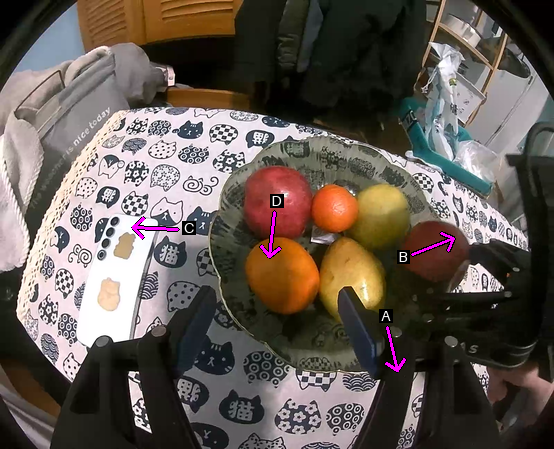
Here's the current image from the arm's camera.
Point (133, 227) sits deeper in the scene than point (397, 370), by 15.4 centimetres.
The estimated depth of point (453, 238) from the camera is 12.0 centimetres.
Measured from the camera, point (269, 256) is 15.6 centimetres away.
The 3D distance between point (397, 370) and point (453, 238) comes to 12.6 centimetres.
